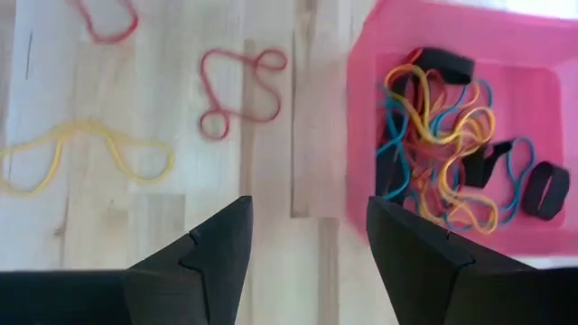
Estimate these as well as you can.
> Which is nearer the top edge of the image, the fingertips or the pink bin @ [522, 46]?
the pink bin @ [522, 46]
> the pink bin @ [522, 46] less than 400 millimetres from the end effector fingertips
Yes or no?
yes
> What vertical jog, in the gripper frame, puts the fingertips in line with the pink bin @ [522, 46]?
62 millimetres up
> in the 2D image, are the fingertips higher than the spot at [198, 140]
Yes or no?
no
